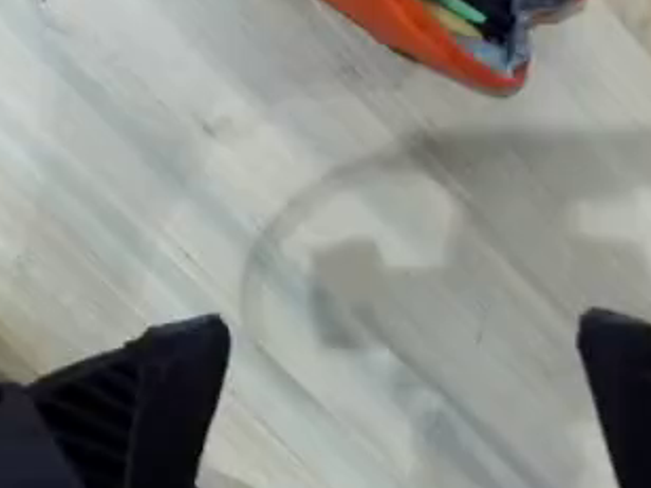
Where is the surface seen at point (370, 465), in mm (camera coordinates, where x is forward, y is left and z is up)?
(485, -29, -141)

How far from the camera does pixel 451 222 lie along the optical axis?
1.488 feet

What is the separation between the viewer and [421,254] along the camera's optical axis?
1.505ft

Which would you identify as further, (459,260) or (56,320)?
(56,320)

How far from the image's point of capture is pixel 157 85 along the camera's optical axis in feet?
1.500

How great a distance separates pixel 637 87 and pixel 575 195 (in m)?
0.069

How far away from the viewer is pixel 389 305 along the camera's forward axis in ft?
1.529

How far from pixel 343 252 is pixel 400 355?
73mm

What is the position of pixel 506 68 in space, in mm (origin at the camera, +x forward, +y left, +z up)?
(380, -90, 87)

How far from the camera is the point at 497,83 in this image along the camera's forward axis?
1.218 ft

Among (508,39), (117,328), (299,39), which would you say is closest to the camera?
(508,39)

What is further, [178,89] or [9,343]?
[9,343]

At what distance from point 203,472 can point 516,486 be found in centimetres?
20.0

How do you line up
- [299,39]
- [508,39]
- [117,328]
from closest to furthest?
[508,39] → [299,39] → [117,328]

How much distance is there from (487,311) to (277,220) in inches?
5.39

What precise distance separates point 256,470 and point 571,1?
333 mm

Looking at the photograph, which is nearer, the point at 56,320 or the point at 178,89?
the point at 178,89

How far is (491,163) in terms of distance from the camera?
0.445m

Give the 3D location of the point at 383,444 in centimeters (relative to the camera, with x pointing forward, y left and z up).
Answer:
(48.2, -3.7, -12.7)

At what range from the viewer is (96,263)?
18.85 inches

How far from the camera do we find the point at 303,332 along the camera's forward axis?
1.556 ft

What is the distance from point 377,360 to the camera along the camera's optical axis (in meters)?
0.472
